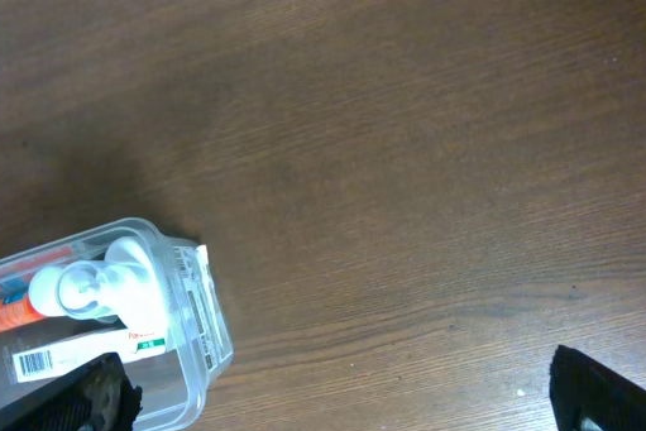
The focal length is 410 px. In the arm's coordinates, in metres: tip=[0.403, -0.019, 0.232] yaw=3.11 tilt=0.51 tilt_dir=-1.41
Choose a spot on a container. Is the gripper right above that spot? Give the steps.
Container: at (151, 372)
Going straight down, the gripper lands at: (355, 290)
Gap right in the image ≈ -0.176 m
Gap up in the image ≈ -0.074 m
Image right, in the arm's axes = (cos(yaw), sin(yaw)) = (cos(3.11), sin(3.11)) = (-1.000, 0.032)
Image up, in the arm's axes = (-sin(yaw), cos(yaw)) = (-0.032, -1.000)
Move = gap right × image right + gap up × image up = -0.176 × (-1.000, 0.032) + (-0.074) × (-0.032, -1.000) = (0.178, 0.068) m
New position = tip + move = (0.403, -0.019) + (0.178, 0.068) = (0.581, 0.049) m
Length of the move = √(0.178² + 0.068²) = 0.191 m
Lined up (within 0.02 m)? 0.191 ≥ 0.02, so no
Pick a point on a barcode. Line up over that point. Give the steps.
Barcode: at (36, 362)
Going straight down, the gripper lands at: (355, 290)
Gap right in the image ≈ -0.237 m
Gap up in the image ≈ -0.054 m
Image right, in the arm's axes = (cos(yaw), sin(yaw)) = (cos(3.11), sin(3.11)) = (-1.000, 0.032)
Image up, in the arm's axes = (-sin(yaw), cos(yaw)) = (-0.032, -1.000)
Move = gap right × image right + gap up × image up = -0.237 × (-1.000, 0.032) + (-0.054) × (-0.032, -1.000) = (0.239, 0.046) m
New position = tip + move = (0.403, -0.019) + (0.239, 0.046) = (0.642, 0.027) m
Length of the move = √(0.239² + 0.046²) = 0.243 m
Lined up to begin with (within 0.02 m)? 0.243 ≥ 0.02, so no
